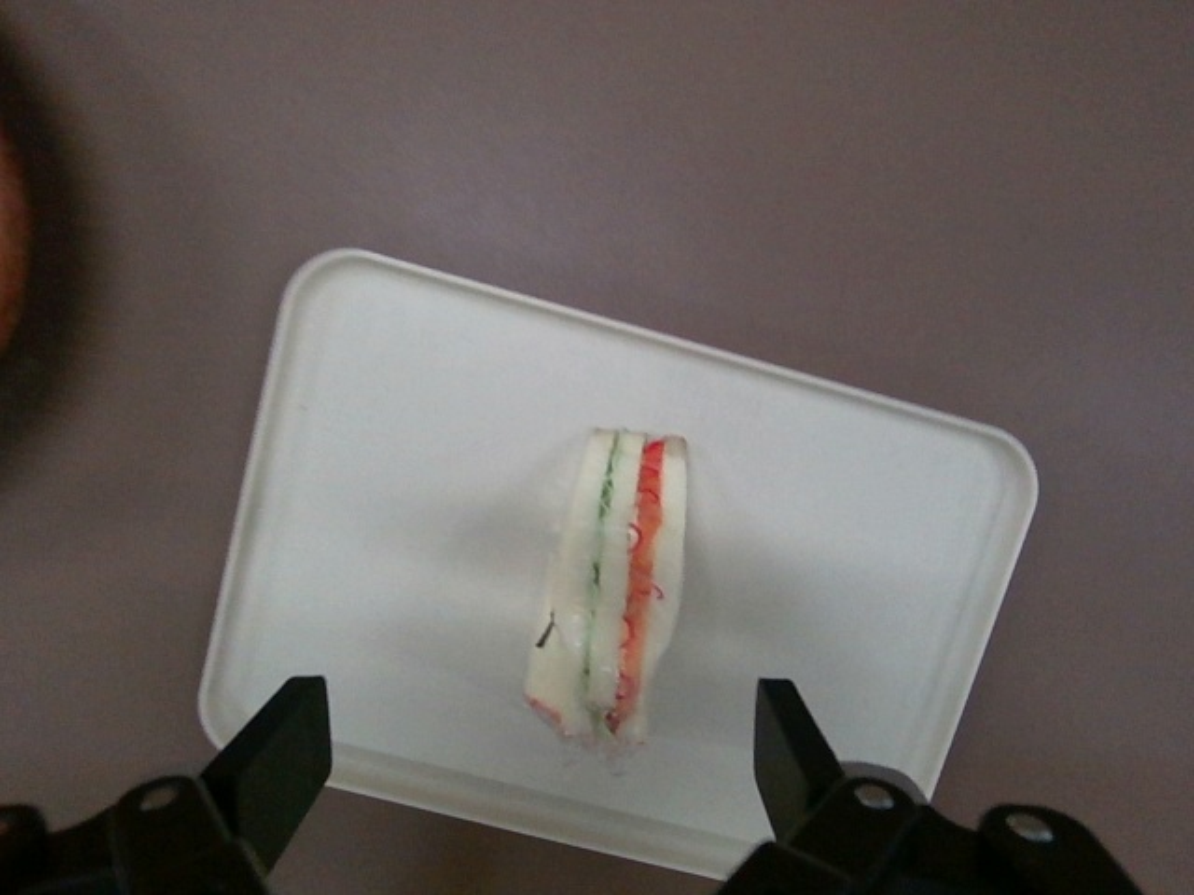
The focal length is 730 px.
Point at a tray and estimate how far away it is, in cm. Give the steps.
Position in the image: (372, 504)
Opposite edges: (241, 489), (968, 692)
Apparent size = √((968 − 241)² + (692 − 489)²) = 755 px
Actual size ≈ 38.5 cm
Depth = focal length × actual size ÷ apparent size = 730 × 38.5 ÷ 755 = 37.2 cm
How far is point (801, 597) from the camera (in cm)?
37.0
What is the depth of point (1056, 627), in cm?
37.7
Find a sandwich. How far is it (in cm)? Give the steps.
Position in the image: (616, 582)
Opposite edges: (579, 737), (649, 436)
Apparent size = √((649 − 579)² + (737 − 436)²) = 309 px
Actual size ≈ 14.3 cm
Depth = focal length × actual size ÷ apparent size = 730 × 14.3 ÷ 309 = 33.8 cm
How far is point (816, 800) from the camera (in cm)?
11.1
